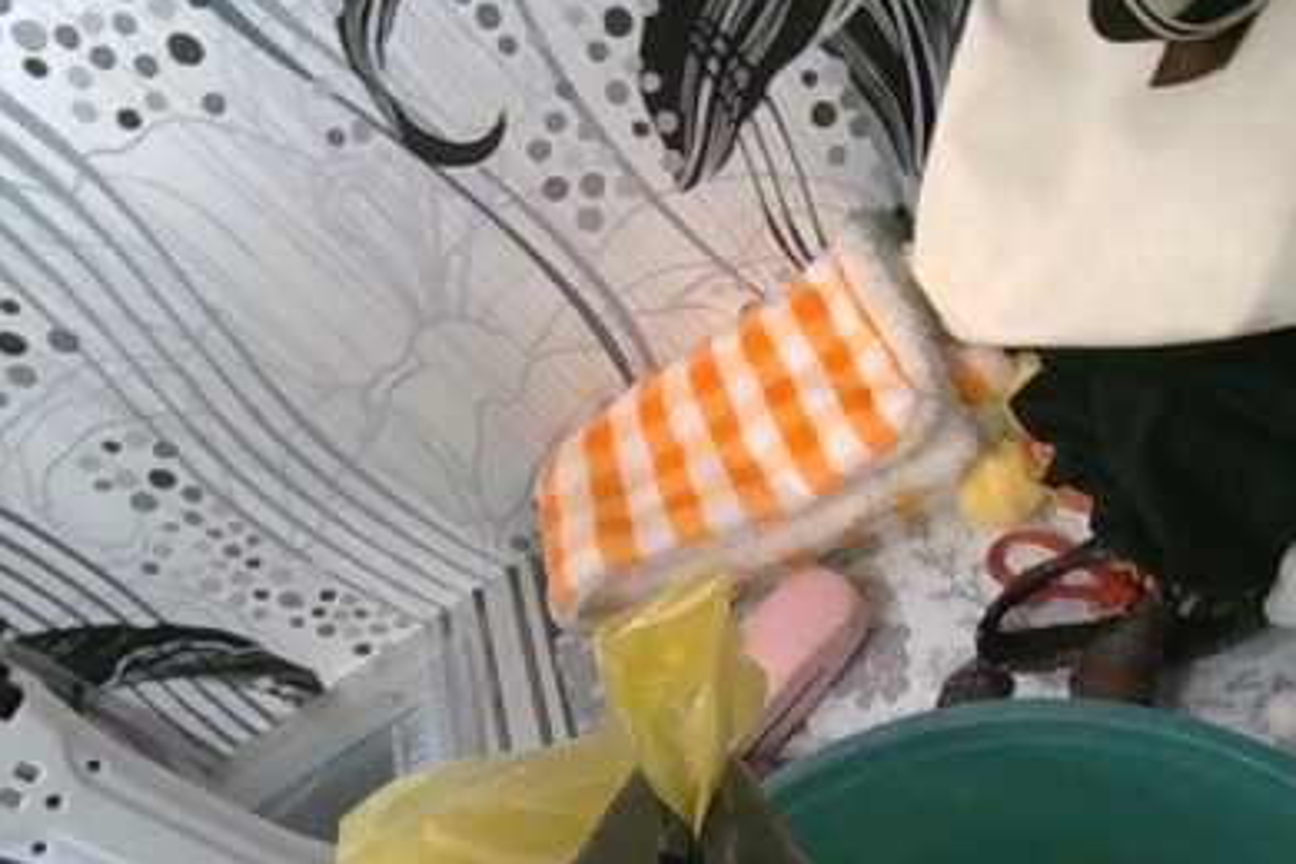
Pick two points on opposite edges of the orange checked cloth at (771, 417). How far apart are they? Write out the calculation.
Actual size ≈ 24.6 cm
Endpoints: (542, 523), (937, 341)
Size in the image = √((937 − 542)² + (523 − 341)²) = 435 px
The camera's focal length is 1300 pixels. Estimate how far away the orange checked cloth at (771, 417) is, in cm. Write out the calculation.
Distance from the camera = focal length × actual size ÷ size in the image = 1300 × 24.6 ÷ 435 = 73.5 cm
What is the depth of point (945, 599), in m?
0.69
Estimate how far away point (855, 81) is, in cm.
70.6
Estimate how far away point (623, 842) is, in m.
0.11
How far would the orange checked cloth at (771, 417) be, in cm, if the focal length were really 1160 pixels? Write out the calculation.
Distance from the camera = focal length × actual size ÷ size in the image = 1160 × 24.6 ÷ 435 = 65.6 cm
